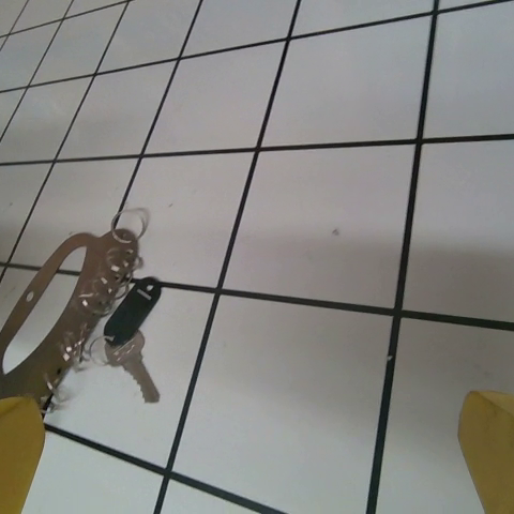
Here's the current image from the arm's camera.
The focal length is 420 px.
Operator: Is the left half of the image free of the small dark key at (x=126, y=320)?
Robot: no
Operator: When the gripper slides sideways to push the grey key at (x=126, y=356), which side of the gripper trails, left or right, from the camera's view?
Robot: right
